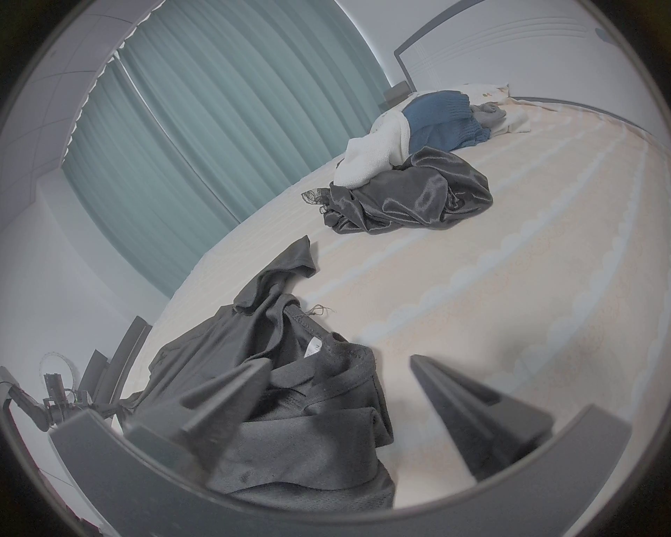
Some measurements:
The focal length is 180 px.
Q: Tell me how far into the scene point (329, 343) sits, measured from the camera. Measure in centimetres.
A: I'd say 11.7 centimetres.
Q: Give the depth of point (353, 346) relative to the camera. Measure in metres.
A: About 0.119 metres.
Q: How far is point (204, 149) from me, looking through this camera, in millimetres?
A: Approximately 1107 millimetres.
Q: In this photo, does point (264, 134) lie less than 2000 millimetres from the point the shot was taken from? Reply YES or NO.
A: YES
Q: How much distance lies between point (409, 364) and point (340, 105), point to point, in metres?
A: Around 1.654 metres.
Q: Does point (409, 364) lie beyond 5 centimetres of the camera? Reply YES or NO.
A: YES
